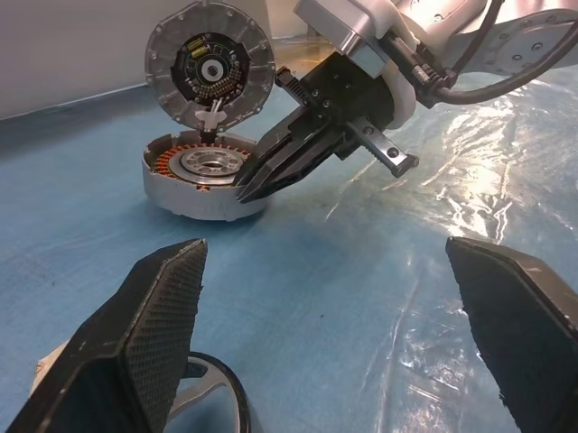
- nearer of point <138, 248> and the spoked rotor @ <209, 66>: spoked rotor @ <209, 66>
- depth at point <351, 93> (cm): 19.5
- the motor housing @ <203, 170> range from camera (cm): 23.2
